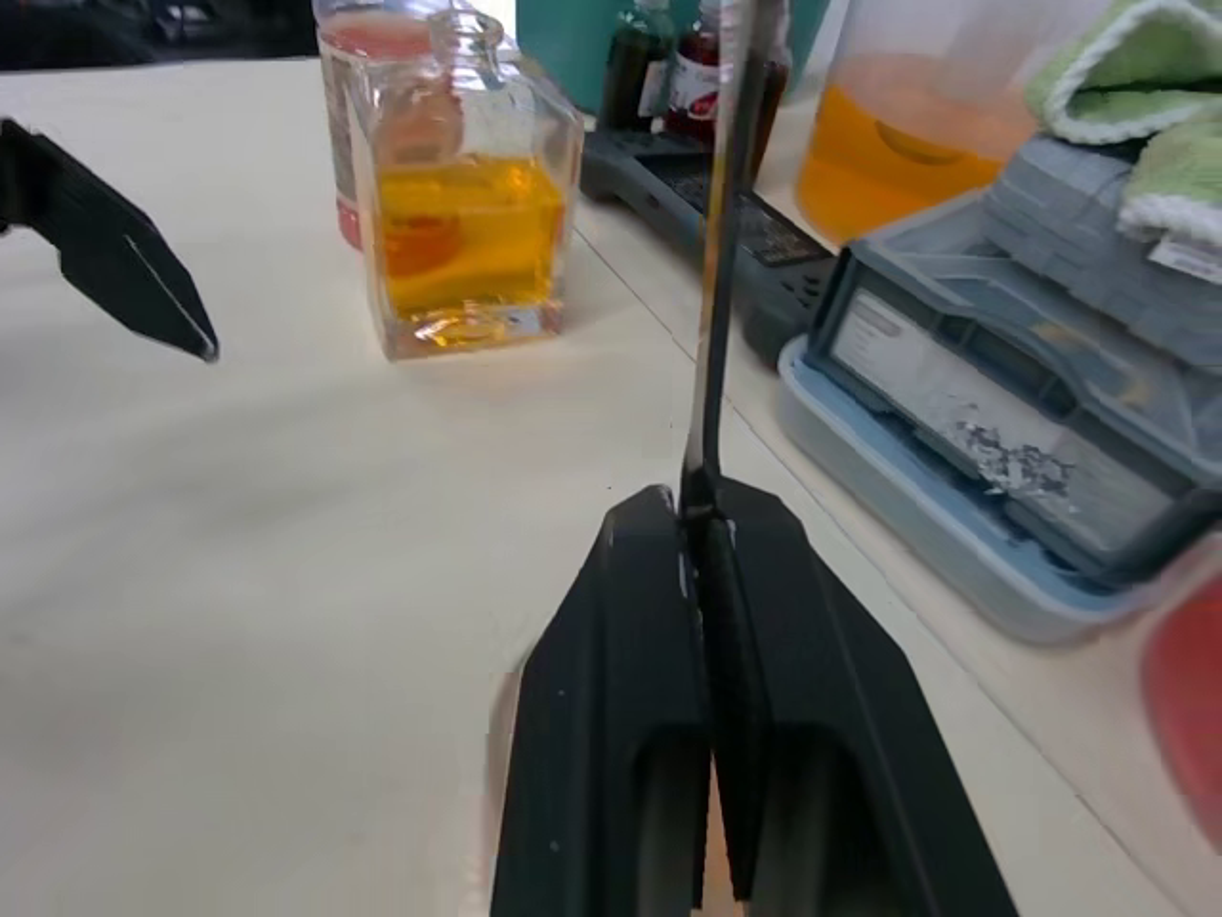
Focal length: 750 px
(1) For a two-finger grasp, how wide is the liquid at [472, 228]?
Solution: Around 81 mm, I'd say.
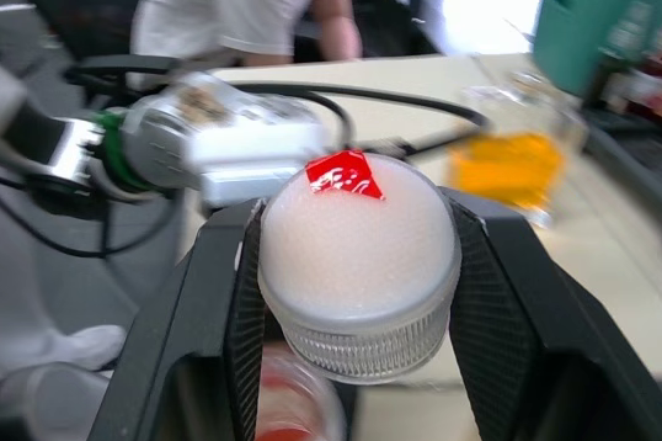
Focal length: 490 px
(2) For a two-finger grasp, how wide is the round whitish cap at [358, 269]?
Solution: Around 34 mm, I'd say.
